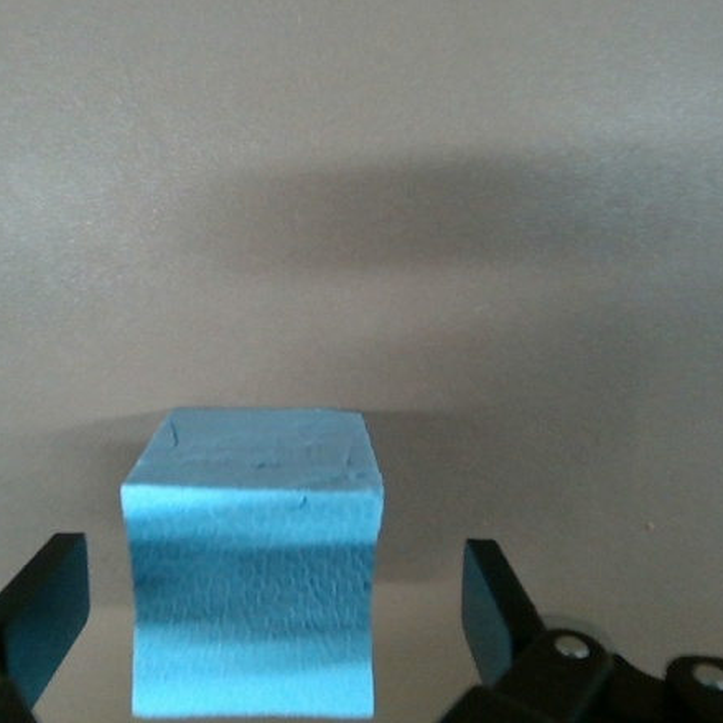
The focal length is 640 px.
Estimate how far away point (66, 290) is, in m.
0.180
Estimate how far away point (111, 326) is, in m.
0.182
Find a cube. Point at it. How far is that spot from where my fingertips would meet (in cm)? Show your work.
Where the fingertips would meet: pixel (276, 576), depth: about 16.4 cm
Cube: pixel (254, 583), depth: about 13.5 cm
Forward = object depth - fingertip depth = 13.5 - 16.4 = -2.9 cm
Right of the fingertips: about -0.3 cm
Down from the fingertips: about -0.9 cm
Total distance = sqrt(forward^2 + right^2 + down^2) = sqrt((-2.9)^2 + (-0.3)^2 + (-0.9)^2) = 3.1 cm
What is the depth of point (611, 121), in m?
0.176
